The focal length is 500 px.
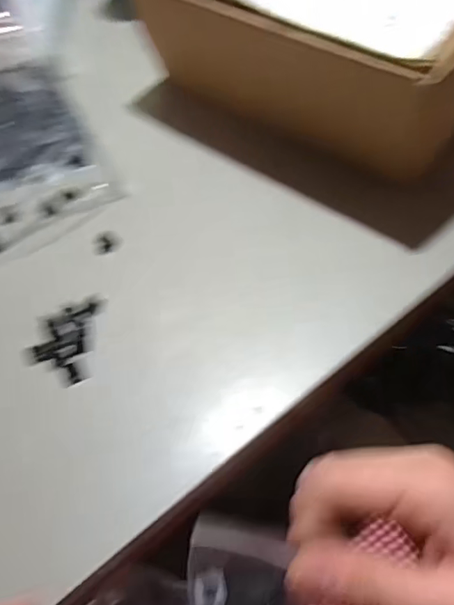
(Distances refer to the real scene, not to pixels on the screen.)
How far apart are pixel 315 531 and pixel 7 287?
313mm

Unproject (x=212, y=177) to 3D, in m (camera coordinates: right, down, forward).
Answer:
(-0.013, -0.112, 0.462)

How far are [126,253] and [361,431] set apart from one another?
1.206 ft

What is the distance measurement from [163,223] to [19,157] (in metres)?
0.128

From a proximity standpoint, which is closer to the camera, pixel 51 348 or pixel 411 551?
pixel 411 551

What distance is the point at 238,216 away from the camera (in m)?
0.466

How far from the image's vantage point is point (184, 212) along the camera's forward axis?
0.457m

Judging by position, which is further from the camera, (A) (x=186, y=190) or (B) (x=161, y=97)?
(B) (x=161, y=97)

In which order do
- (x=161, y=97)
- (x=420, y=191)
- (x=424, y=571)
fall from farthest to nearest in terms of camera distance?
1. (x=161, y=97)
2. (x=420, y=191)
3. (x=424, y=571)

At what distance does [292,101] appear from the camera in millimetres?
492

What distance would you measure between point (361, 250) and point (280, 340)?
0.111 metres

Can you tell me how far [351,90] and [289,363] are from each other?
25.6 centimetres

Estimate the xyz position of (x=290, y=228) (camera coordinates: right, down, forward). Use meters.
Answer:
(0.059, -0.068, 0.468)

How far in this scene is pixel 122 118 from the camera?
52.5 cm

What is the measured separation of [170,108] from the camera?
53.0cm

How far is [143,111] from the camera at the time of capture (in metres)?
0.533

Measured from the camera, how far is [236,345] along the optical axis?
469 millimetres

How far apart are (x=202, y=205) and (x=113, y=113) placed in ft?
0.530

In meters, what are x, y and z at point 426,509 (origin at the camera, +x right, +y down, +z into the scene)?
(0.079, 0.082, 0.193)

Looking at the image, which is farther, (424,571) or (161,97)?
(161,97)

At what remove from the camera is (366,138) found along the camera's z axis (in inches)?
18.23

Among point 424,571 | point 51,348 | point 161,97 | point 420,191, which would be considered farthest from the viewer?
point 161,97

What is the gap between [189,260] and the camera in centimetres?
45.9
